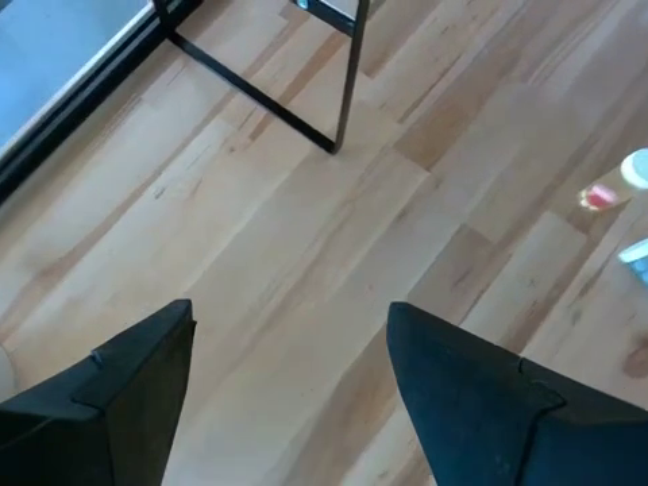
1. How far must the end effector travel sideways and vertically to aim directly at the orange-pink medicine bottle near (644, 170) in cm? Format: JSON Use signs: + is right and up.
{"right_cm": 24.0, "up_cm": 0.6}
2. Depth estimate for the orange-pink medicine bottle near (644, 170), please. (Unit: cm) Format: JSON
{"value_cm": 28.1}
